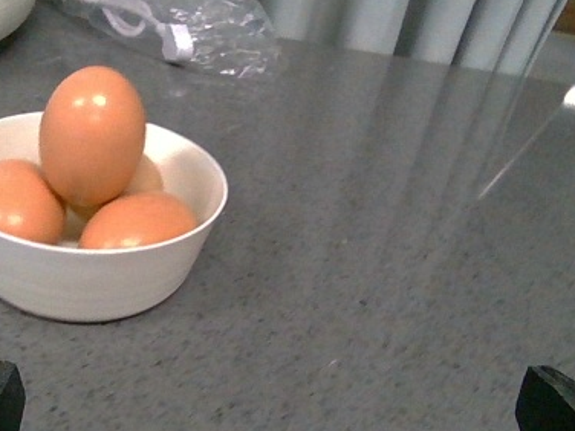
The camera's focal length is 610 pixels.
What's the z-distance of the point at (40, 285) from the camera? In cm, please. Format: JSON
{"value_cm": 21}
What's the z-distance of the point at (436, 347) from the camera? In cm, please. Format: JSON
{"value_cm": 28}
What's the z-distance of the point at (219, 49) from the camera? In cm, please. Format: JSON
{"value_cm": 53}
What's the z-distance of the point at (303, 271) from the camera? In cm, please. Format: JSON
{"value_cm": 31}
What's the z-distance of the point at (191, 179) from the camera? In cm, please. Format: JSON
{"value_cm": 29}
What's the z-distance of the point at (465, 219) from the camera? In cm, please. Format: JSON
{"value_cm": 40}
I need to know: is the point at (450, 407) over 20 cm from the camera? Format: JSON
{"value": true}
